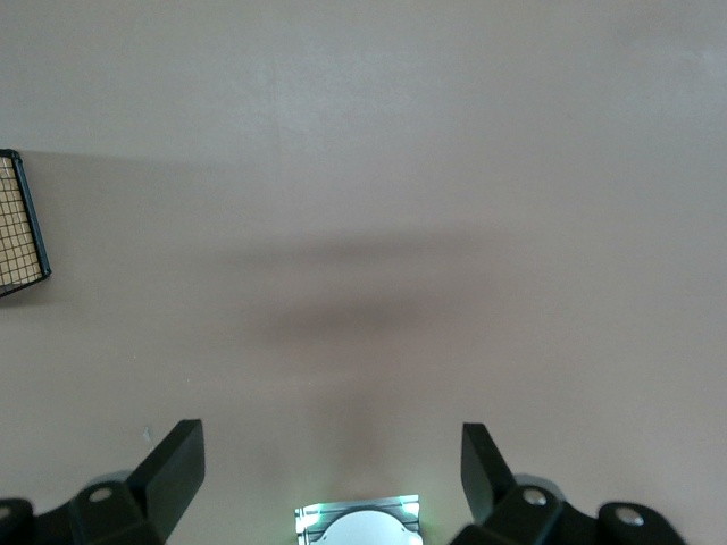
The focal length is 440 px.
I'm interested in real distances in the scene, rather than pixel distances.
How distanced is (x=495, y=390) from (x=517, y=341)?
8.2 cm

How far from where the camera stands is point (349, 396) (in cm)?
63.6

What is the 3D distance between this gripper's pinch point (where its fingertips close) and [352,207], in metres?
0.431

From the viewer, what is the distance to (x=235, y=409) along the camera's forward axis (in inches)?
24.66

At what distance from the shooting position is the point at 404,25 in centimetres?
52.2

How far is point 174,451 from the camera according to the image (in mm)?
126

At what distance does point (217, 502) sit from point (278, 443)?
13.9cm

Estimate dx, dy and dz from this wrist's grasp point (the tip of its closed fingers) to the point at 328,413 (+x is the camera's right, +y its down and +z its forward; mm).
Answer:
(-44, 144, 477)

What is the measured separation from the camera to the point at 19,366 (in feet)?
1.918

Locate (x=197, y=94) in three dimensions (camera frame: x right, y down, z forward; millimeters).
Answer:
(-202, -214, 521)

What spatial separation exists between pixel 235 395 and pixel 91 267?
0.835 feet

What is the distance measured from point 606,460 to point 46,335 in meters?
0.851

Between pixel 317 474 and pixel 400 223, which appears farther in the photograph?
pixel 317 474

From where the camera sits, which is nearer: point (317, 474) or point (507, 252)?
point (507, 252)

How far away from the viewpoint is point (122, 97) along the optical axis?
1.691 ft

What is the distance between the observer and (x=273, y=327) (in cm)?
60.1

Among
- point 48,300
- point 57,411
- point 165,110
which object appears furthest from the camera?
point 57,411

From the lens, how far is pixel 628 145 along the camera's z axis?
580 millimetres

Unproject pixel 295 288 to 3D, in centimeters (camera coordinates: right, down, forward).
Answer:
(-9.4, 2.0, 59.0)

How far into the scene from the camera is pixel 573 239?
60.6 centimetres

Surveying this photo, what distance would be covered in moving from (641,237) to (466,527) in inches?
25.48

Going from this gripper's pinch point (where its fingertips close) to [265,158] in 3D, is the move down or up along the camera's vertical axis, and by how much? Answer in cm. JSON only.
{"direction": "up", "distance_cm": 20.4}

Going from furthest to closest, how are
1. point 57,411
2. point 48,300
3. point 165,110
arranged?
point 57,411 > point 48,300 > point 165,110

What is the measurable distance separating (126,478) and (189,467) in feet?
0.080

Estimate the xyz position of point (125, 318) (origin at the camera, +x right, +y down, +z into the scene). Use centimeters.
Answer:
(-32.0, 5.9, 58.1)

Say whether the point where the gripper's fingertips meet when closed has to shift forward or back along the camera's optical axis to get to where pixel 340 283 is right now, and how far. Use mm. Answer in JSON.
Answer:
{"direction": "forward", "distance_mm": 429}

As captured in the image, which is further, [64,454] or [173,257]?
[64,454]
